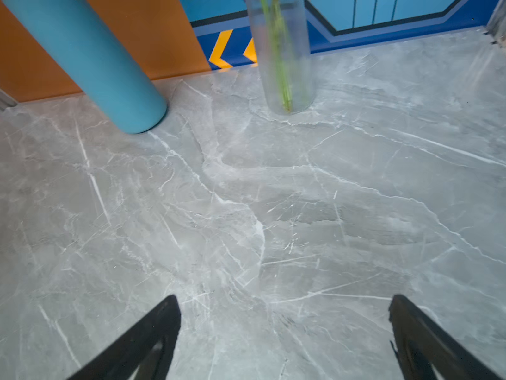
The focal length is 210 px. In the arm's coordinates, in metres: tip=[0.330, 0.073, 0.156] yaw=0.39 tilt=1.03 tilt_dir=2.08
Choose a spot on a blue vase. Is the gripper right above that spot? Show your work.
Blue vase: at (69, 29)
Going straight down, the gripper lands at: (310, 315)
Gap right in the picture ~ -0.291 m
Gap up in the picture ~ 0.315 m
Picture right, in the arm's axes = (cos(yaw), sin(yaw)) = (cos(0.39), sin(0.39)) = (0.925, 0.380)
Picture up, in the arm's axes = (-sin(yaw), cos(yaw)) = (-0.380, 0.925)
Move = gap right * picture right + gap up * picture up = -0.291 * (0.925, 0.380) + 0.315 * (-0.380, 0.925) = (-0.389, 0.181) m
Target = tip + move = (0.330, 0.073) + (-0.389, 0.181) = (-0.059, 0.254) m
Distance to move = sqrt((-0.389)**2 + 0.181**2) = 0.429 m
Lined up (within 0.02 m)? 0.429 >= 0.02, so no
